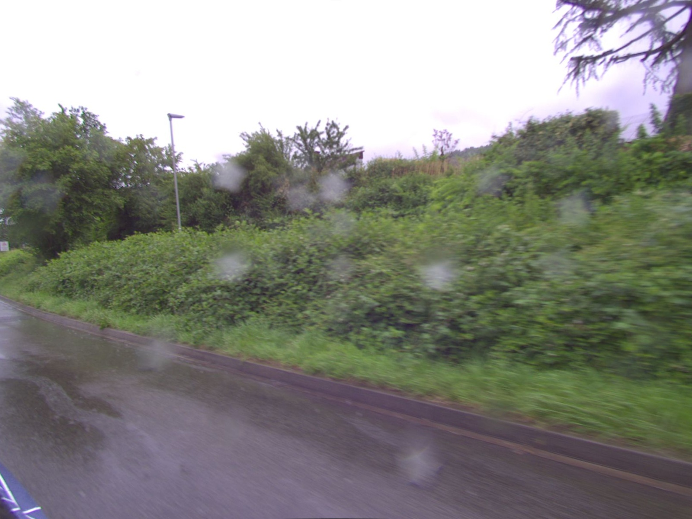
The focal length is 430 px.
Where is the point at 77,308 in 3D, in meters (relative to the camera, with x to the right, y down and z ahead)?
(-7.14, 1.26, 11.35)

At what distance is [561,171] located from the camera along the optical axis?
1164 cm

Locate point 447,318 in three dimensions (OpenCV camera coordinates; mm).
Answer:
(1220, 689, 5216)

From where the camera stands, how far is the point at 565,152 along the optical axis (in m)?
10.9

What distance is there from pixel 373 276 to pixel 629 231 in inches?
132

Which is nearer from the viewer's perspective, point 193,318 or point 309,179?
point 193,318

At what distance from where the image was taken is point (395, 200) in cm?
1563

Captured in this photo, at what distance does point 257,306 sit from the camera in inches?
303

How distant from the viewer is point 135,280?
1139cm

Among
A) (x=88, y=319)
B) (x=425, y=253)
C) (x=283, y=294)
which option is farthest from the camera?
(x=88, y=319)

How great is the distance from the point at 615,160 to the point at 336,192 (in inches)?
418

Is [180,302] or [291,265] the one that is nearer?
[291,265]

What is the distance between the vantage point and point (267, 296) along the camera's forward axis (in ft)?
25.2

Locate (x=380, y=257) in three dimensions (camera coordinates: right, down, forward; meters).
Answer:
(0.60, -0.02, 7.43)

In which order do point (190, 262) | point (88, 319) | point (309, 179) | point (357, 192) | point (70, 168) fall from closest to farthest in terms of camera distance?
point (190, 262), point (88, 319), point (357, 192), point (309, 179), point (70, 168)

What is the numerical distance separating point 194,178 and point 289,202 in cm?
642

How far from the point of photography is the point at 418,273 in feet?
20.2

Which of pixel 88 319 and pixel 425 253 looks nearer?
pixel 425 253

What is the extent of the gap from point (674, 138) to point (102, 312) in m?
15.5

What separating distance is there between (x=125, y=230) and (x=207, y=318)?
24.5 meters

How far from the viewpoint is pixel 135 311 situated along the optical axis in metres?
10.7

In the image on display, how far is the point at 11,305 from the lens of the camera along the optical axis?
16.4 meters

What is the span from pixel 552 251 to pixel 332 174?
14.1 meters
